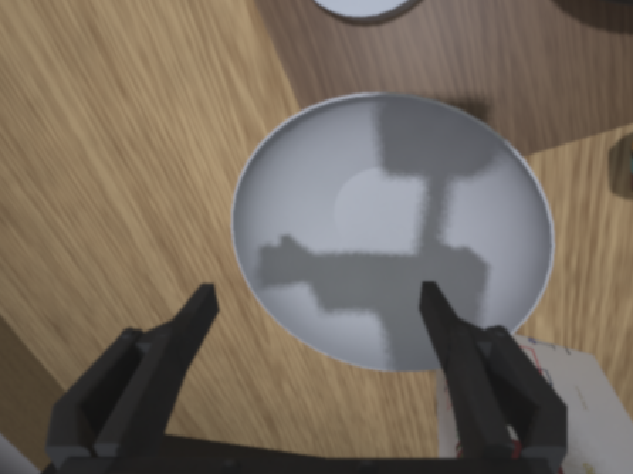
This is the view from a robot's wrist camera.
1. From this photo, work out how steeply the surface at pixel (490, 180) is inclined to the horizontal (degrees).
45°
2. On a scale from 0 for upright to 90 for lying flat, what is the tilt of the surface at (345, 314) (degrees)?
38°
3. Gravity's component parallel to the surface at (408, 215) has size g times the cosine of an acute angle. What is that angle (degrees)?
90°
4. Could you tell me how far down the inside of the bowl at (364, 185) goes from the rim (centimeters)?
7 cm
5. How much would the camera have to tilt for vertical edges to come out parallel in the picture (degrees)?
56°
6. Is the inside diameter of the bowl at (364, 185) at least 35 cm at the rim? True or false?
false
